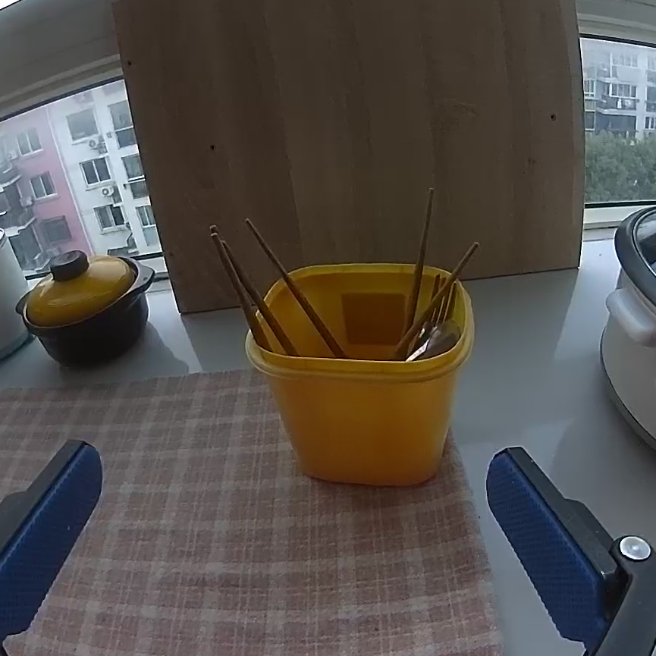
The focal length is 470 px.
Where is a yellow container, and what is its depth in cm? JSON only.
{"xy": [368, 419], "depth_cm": 29.0}
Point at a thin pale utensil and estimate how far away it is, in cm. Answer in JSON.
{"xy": [322, 330], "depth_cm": 35.7}
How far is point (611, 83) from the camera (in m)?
0.540
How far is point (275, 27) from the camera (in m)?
0.445
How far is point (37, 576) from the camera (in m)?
0.070
